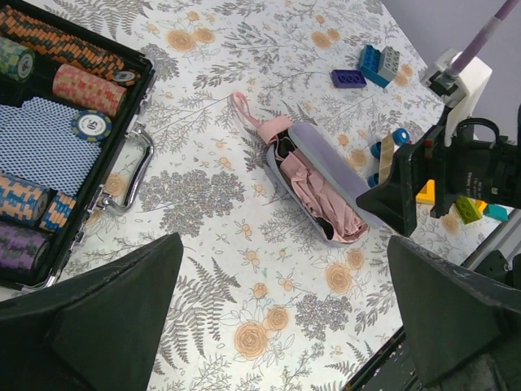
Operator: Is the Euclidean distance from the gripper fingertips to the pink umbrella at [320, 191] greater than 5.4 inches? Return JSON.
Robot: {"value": true}
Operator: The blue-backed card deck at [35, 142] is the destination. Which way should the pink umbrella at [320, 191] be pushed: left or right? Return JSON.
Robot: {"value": "left"}
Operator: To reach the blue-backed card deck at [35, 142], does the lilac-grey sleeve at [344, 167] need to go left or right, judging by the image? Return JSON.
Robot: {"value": "left"}
